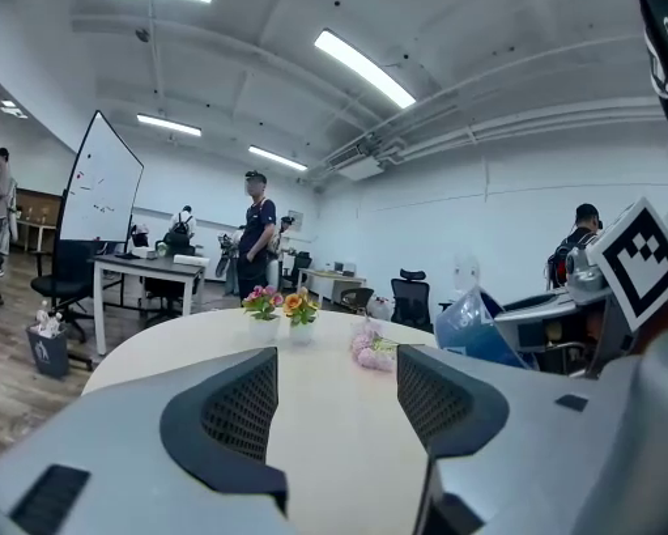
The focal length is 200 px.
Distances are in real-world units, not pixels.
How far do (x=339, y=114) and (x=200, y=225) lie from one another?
3960 millimetres

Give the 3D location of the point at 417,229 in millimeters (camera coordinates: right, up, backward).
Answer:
(1426, 637, -3174)

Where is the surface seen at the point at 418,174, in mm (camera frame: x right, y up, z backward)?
(1545, 1674, -3196)

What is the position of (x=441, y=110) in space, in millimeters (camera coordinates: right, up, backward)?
(1651, 2389, -2285)

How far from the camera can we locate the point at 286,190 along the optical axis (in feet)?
17.59

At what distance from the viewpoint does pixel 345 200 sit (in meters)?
4.89

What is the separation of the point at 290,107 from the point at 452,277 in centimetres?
385.7

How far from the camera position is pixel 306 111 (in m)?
2.98

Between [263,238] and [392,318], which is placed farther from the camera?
[392,318]

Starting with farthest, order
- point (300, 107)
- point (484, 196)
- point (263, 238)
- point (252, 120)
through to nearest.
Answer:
point (252, 120)
point (300, 107)
point (484, 196)
point (263, 238)

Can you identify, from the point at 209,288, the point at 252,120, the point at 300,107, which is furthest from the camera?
the point at 209,288

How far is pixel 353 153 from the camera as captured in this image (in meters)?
3.33

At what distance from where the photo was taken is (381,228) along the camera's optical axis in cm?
385.9

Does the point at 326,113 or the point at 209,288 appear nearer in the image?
the point at 326,113

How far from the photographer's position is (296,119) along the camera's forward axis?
3.23 metres

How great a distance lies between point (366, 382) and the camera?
0.40 meters

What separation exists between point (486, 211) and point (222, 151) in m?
5.44

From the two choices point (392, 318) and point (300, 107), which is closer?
point (392, 318)

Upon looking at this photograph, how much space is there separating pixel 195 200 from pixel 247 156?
1.68 meters

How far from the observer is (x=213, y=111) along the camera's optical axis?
2907 mm

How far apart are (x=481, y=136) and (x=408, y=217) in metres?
1.76

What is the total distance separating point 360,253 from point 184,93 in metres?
4.77

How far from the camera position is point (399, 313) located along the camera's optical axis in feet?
8.02
